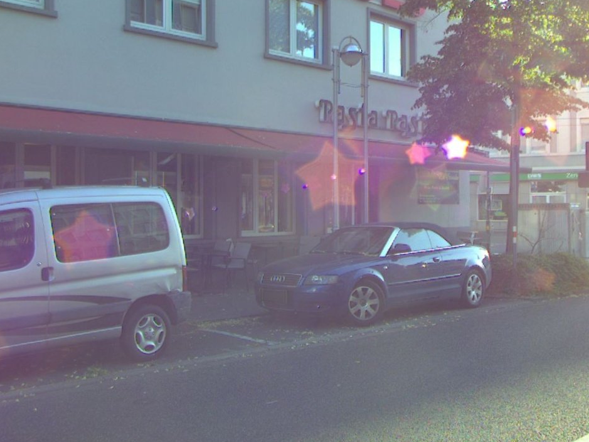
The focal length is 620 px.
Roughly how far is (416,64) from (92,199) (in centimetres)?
977

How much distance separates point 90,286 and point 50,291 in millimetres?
401

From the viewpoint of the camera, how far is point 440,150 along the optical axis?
1601 cm

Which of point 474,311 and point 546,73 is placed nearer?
point 474,311

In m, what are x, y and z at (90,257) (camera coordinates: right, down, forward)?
(-2.03, 0.34, 5.98)

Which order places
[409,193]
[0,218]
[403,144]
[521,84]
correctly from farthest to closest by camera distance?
[409,193] → [403,144] → [521,84] → [0,218]

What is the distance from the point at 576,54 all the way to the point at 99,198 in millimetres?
9205

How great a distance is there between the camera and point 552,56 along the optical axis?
11739 millimetres

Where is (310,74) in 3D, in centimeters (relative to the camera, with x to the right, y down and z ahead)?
(35, -325, 1425)

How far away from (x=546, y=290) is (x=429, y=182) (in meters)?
6.38

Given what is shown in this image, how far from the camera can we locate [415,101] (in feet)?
48.1

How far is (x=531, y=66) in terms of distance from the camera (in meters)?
13.2

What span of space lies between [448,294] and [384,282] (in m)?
1.71

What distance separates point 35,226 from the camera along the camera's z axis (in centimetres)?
550

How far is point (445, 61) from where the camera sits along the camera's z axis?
1352cm

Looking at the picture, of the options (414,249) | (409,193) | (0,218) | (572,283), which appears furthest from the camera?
(409,193)

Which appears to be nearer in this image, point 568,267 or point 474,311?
point 474,311

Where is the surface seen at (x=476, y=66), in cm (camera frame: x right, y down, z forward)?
(367, -302, 1285)

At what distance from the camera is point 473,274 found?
413 inches

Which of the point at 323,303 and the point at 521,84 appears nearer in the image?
the point at 323,303

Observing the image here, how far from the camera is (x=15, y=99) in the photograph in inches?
379

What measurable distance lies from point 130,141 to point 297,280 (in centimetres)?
317

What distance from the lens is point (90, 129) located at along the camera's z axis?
875 cm
